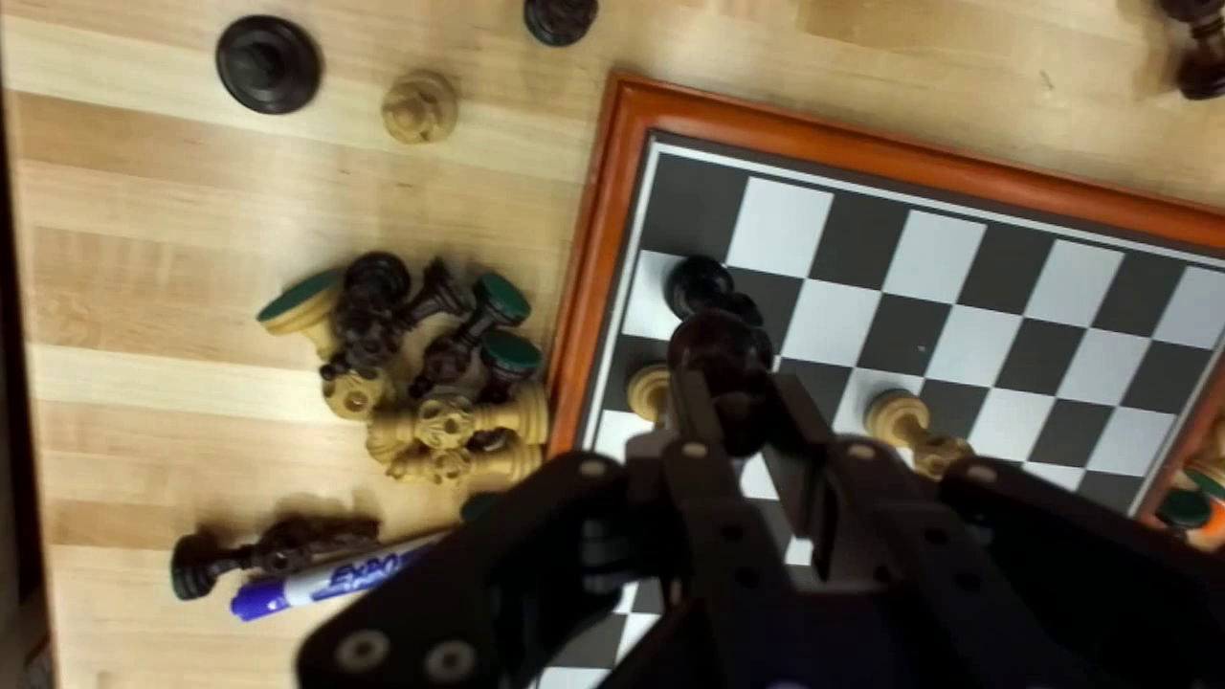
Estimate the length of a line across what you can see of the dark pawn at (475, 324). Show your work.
True span ≈ 6.8 cm
Edge pixels: (409, 392), (514, 286)
Span in the image = √((514 − 409)² + (392 − 286)²) = 149 px
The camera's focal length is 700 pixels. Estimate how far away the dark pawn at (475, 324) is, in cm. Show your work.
Distance from the camera = focal length × true span / span in the image = 700 × 6.8 / 149 = 31.9 cm
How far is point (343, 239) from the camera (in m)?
0.302
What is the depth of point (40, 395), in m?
0.306
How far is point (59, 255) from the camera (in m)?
0.287
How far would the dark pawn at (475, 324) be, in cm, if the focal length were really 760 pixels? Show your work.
Distance from the camera = focal length × true span / span in the image = 760 × 6.8 / 149 = 34.7 cm
